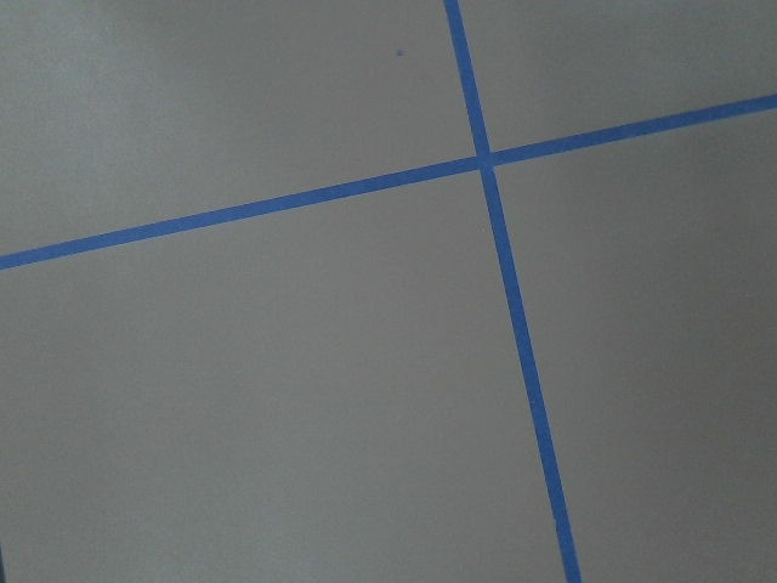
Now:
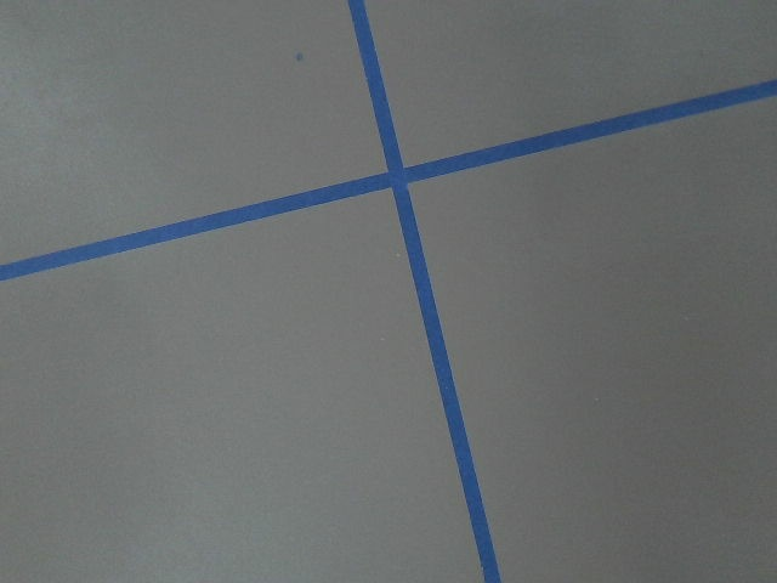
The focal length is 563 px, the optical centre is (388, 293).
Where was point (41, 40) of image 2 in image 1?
[170, 32]
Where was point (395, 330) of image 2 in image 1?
[478, 299]
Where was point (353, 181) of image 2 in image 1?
[445, 163]
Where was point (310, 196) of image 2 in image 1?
[405, 175]
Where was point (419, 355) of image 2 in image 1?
[500, 322]
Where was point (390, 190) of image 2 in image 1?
[478, 172]
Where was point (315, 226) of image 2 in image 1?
[408, 203]
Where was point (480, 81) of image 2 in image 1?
[562, 78]
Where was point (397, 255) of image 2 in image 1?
[483, 231]
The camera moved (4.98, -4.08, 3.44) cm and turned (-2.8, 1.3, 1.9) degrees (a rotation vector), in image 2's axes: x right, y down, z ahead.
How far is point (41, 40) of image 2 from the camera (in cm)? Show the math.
Same point in image 1: (170, 32)
Lens distortion: small
With the camera's turn undone = (170, 32) rotated by (2.8, -1.3, -1.9) degrees = (140, 3)
Disparity in x = 140 - 41 = 99 px
Pixels from centre = 140 - 388 = -248 px
Depth = (focal length * move right - pixels from centre * move ahead) / disparity = (563 * 4.98 - (-248) * 3.44) / 99 = (2803.74 - (-853.12)) / 99 = 3656.86 / 99 = 36.9 cm
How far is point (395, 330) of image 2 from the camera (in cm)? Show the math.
Same point in image 1: (478, 299)
Lens distortion: small
With the camera's turn undone = (478, 299) rotated by (2.8, -1.3, -1.9) degrees = (465, 269)
Disparity in x = 465 - 395 = 70 px
Pixels from centre = 465 - 388 = 77 px
Depth = (focal length * move right - pixels from centre * move ahead) / disparity = (563 * 4.98 - 77 * 3.44) / 70 = (2803.74 - 264.88) / 70 = 2538.86 / 70 = 36.3 cm
